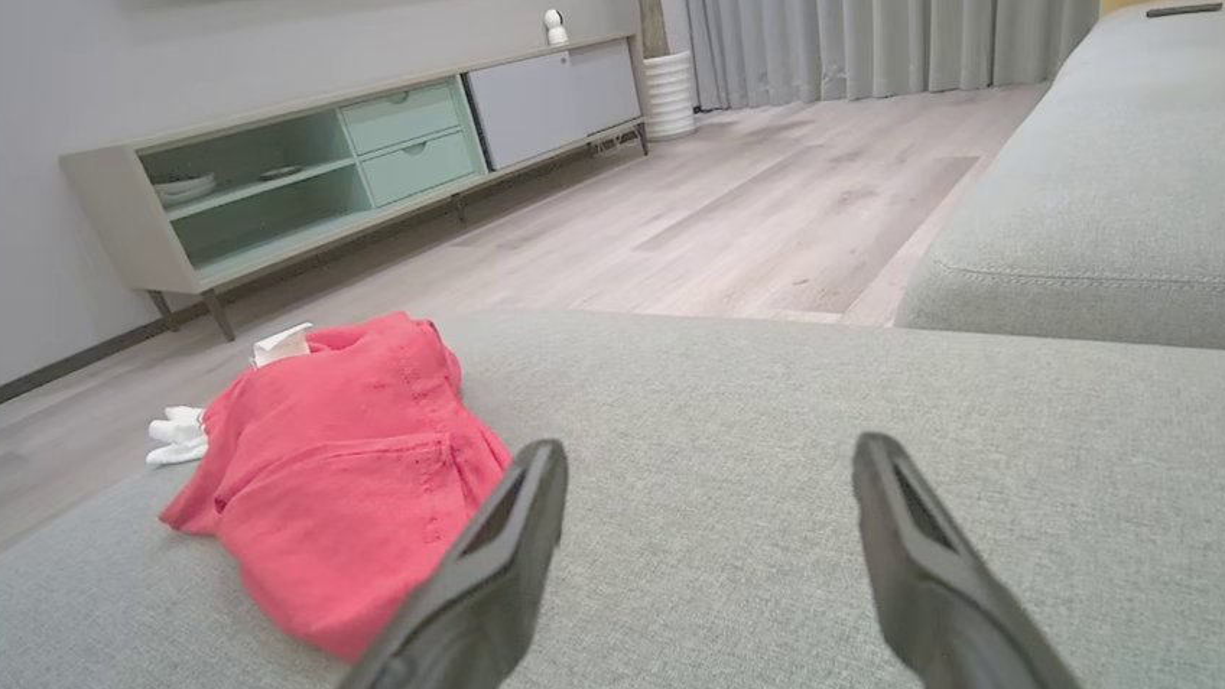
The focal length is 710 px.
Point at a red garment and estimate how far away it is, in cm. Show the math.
Location: (348, 470)
Edges: (243, 577), (443, 347)
Apparent size = √((443 - 243)² + (577 - 347)²) = 305 px
Actual size ≈ 13.3 cm
Depth = focal length · actual size / apparent size = 710 · 13.3 / 305 = 31.0 cm
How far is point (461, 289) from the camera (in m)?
1.865
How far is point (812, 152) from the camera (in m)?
2.632
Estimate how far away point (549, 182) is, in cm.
290.2
